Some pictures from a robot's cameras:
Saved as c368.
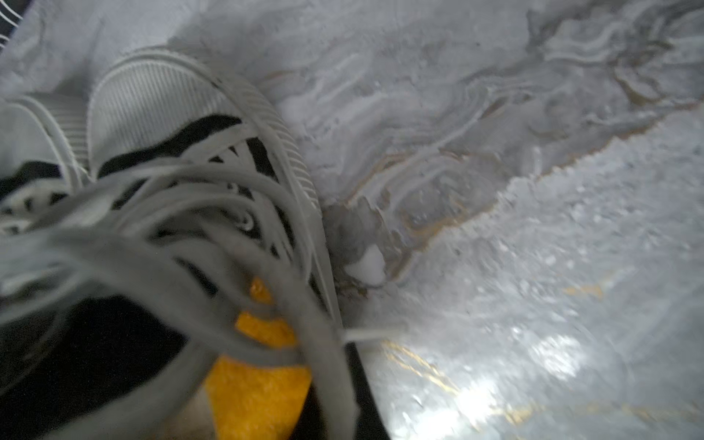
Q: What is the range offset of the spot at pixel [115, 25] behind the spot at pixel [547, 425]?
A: about 0.061 m
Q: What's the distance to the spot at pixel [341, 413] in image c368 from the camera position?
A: about 0.061 m
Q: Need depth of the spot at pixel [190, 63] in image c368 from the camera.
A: about 0.119 m
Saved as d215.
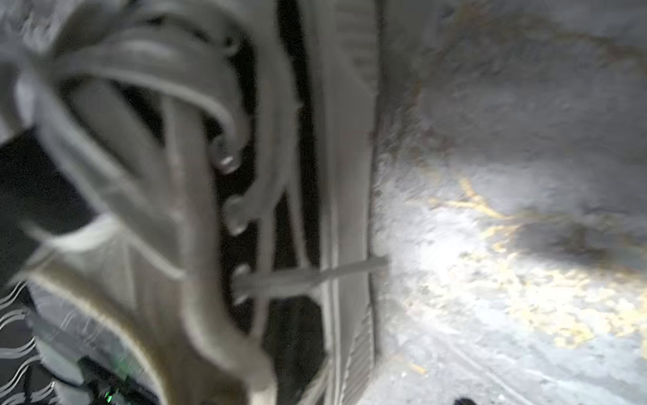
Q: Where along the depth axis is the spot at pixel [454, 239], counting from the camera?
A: about 0.135 m
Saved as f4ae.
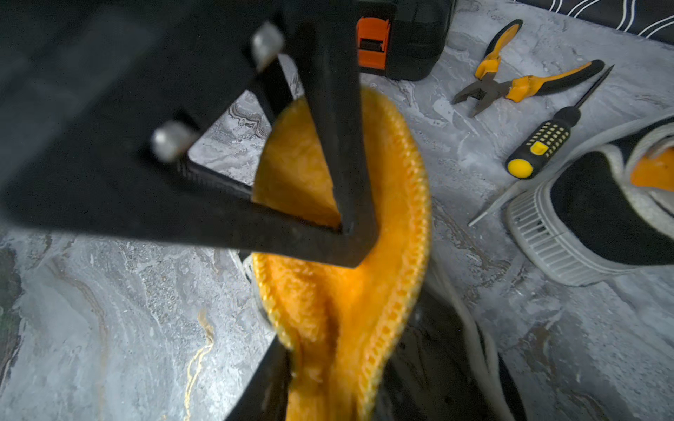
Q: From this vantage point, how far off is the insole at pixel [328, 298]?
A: about 0.089 m
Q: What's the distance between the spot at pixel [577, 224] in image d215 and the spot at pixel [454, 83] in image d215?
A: about 0.059 m
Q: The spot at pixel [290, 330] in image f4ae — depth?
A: about 0.082 m
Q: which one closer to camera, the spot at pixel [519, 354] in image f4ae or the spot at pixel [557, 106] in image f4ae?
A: the spot at pixel [519, 354] in image f4ae
